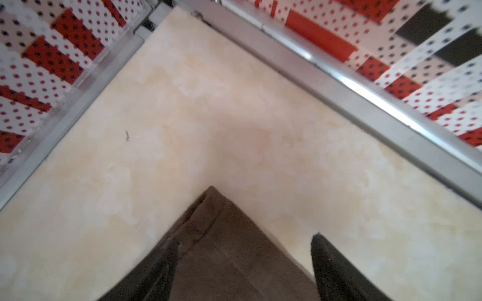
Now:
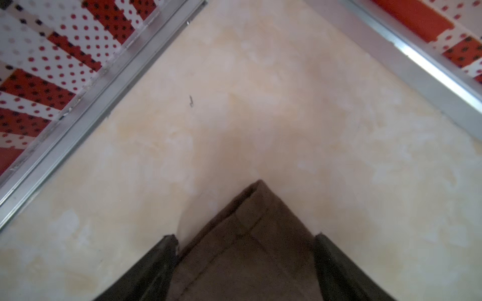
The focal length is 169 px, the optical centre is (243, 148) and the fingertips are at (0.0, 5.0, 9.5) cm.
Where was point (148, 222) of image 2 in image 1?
[88, 257]
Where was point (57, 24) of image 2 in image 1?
out of view
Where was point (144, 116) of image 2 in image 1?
[82, 154]
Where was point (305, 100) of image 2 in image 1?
[232, 125]
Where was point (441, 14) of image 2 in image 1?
[346, 40]
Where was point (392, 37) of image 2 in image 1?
[315, 60]
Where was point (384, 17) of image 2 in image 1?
[306, 45]
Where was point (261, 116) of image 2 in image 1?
[193, 143]
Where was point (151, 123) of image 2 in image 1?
[89, 160]
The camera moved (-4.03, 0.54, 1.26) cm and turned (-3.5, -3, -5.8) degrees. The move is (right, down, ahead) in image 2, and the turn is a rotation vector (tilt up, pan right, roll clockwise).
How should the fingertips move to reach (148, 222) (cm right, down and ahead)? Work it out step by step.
Match in image 1: (88, 257)
Lens distortion: small
Without the rotation = (88, 257) rotated by (3.5, 3, 5.8) degrees = (99, 224)
Disparity in x = 99 - 148 = -49 px
Pixels from centre = 99 - 243 = -144 px
Depth = (focal length * move right - pixels from centre * move ahead) / disparity = (169 * (-4.03) - (-144) * 1.26) / (-49) = (-681.07 - (-181.44)) / (-49) = -499.63 / (-49) = 10.2 cm
Right of the camera ~ -5.7 cm
Down from the camera ~ 4.2 cm
Offset = (right, down, depth) - fingertips = (-5.7, 4.2, 10.2) - (0.0, 5.0, 9.5) = (-5.7, -0.8, 0.7) cm
If I closed now, would that point be between the fingertips? no
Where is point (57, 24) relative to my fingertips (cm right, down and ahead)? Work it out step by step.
Match in image 1: out of view, so can't triangulate
Estimated depth ~ 11.9 cm
Right of the camera ~ -13.1 cm
Down from the camera ~ -8.2 cm
Offset = (right, down, depth) - fingertips = (-13.1, -8.2, 11.9) - (0.0, 5.0, 9.5) = (-13.1, -13.2, 2.4) cm
If I closed now, would that point be between the fingertips? no
